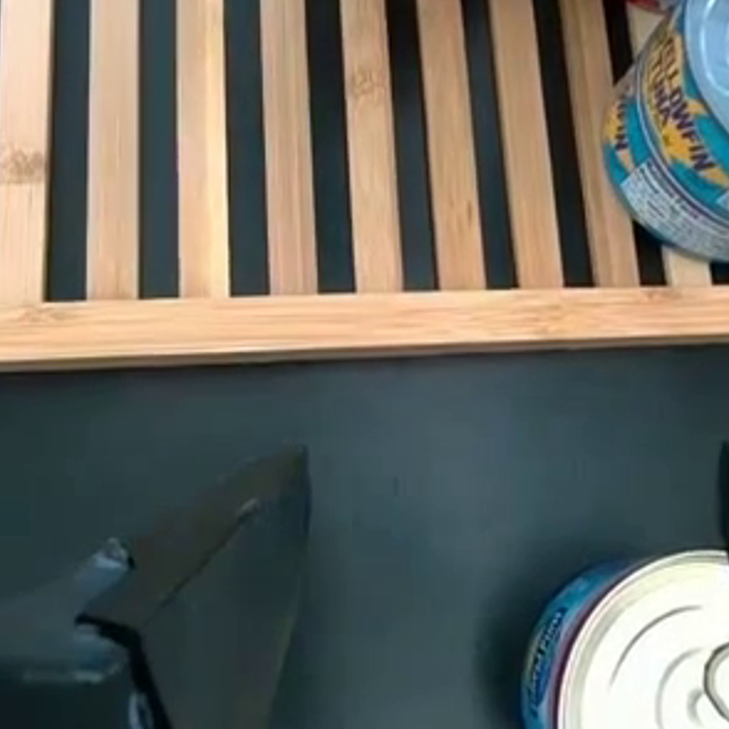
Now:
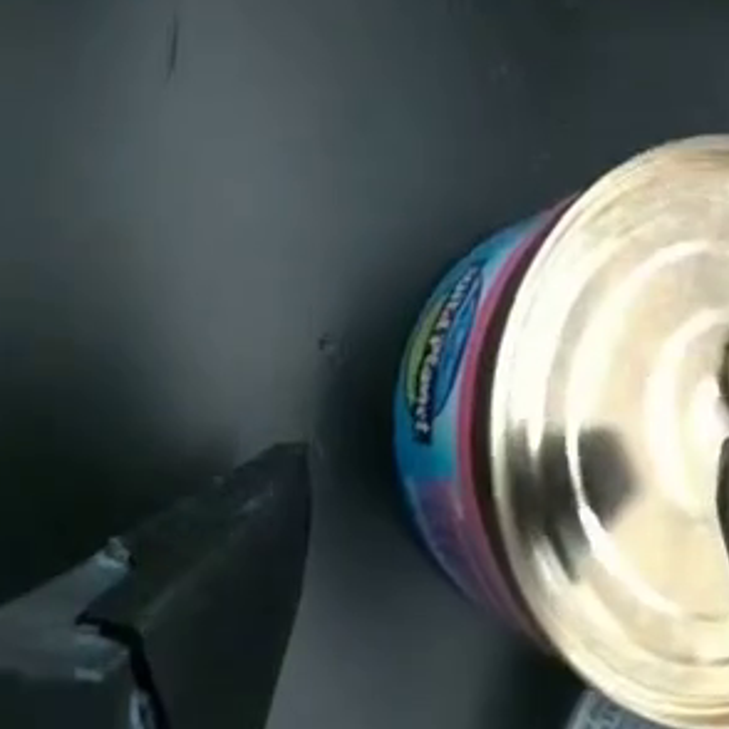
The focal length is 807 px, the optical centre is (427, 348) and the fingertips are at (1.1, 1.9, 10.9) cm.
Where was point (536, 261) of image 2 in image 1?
[581, 634]
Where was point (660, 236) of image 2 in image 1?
[663, 607]
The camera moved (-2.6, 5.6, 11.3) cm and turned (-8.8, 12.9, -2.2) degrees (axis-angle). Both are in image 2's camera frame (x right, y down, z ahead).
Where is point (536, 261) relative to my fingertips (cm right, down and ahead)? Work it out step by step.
Same point in image 1: (581, 634)
Lens distortion: small
Without the rotation = (581, 634) rotated by (8.8, -12.9, 2.2) degrees = (387, 499)
Shift in y = 499 - 261 = 238 px
Pixels from centre = 499 - 348 = 151 px
Depth = (focal length × move down - pixels from centre × move ahead) / shift = (807 × 5.6 - 151 × 11.3) / 238 = (4519.2 - 1706.3) / 238 = 2812.9 / 238 = 11.8 cm
Right of the camera = (x - centre x) × depth / focal length = (536 - 427) × 11.8 / 807 = 1.6 cm
Down from the camera = (y - centre y) × depth / focal length = (261 - 348) × 11.8 / 807 = -1.3 cm
Offset = (right, down, depth) - fingertips = (1.6, -1.3, 11.8) - (1.1, 1.9, 10.9) = (0.5, -3.2, 0.9) cm
Between the fingers? no
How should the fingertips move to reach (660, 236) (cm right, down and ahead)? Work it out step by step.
Same point in image 1: (663, 607)
Lens distortion: small
Without the rotation = (663, 607) rotated by (8.8, -12.9, 2.2) degrees = (463, 473)
Shift in y = 473 - 236 = 237 px
Pixels from centre = 473 - 348 = 125 px
Depth = (focal length × move down - pixels from centre × move ahead) / shift = (807 × 5.6 - 125 × 11.3) / 237 = (4519.2 - 1412.5) / 237 = 3106.7 / 237 = 13.1 cm
Right of the camera = (x - centre x) × depth / focal length = (660 - 427) × 13.1 / 807 = 3.8 cm
Down from the camera = (y - centre y) × depth / focal length = (236 - 348) × 13.1 / 807 = -1.8 cm
Offset = (right, down, depth) - fingertips = (3.8, -1.8, 13.1) - (1.1, 1.9, 10.9) = (2.7, -3.7, 2.2) cm
Between the fingers? no
